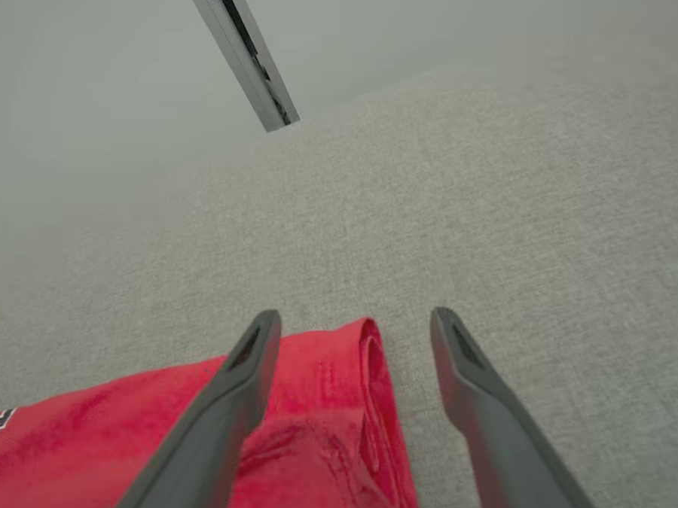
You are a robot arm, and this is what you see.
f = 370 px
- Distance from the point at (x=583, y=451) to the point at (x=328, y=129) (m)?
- 0.308 m
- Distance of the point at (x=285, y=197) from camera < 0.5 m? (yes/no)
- yes
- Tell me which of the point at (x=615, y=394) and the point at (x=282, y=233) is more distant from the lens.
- the point at (x=282, y=233)
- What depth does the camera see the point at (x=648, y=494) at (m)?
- 0.103 m
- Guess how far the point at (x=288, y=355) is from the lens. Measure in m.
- 0.154 m
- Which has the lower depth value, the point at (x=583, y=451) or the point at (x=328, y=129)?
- the point at (x=583, y=451)
